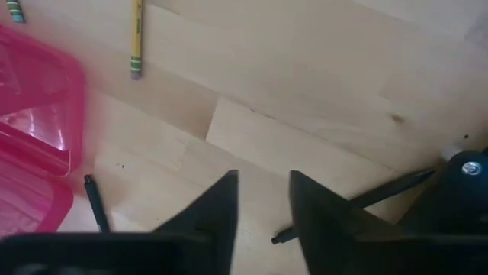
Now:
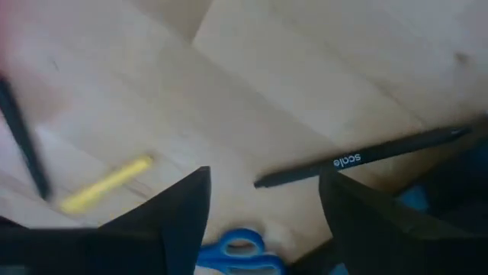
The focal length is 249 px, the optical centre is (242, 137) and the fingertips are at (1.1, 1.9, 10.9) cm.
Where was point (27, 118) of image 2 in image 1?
[106, 204]
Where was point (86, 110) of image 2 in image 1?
[144, 194]
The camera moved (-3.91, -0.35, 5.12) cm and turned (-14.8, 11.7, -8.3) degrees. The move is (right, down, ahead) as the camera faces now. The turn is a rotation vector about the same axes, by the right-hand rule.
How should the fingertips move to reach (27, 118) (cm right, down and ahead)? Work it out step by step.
Same point in image 1: (106, 204)
Lens distortion: small
Corrected for the turn = (106, 204) rotated by (14.8, -11.7, 8.3) degrees = (31, 117)
Shift in x = 31 − 27 = 4 px, too small to triangulate
Depth by eye ≈ 20.3 cm
Right of the camera ≈ -17.9 cm
Down from the camera ≈ -1.5 cm
From the fingertips = (right, down, depth) − fingertips = (-17.9, -1.5, 20.3) − (1.1, 1.9, 10.9) = (-19.0, -3.4, 9.4) cm
Between the fingers? no
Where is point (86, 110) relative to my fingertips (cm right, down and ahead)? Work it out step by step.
Same point in image 1: (144, 194)
Lens distortion: small
Corrected for the turn = (144, 194) rotated by (14.8, -11.7, 8.3) degrees = (78, 111)
Shift in x = 78 − 86 = -8 px, too small to triangulate
Depth by eye ≈ 19.0 cm
Right of the camera ≈ -12.1 cm
Down from the camera ≈ -2.1 cm
From the fingertips = (right, down, depth) − fingertips = (-12.1, -2.1, 19.0) − (1.1, 1.9, 10.9) = (-13.2, -4.0, 8.1) cm
Between the fingers? no
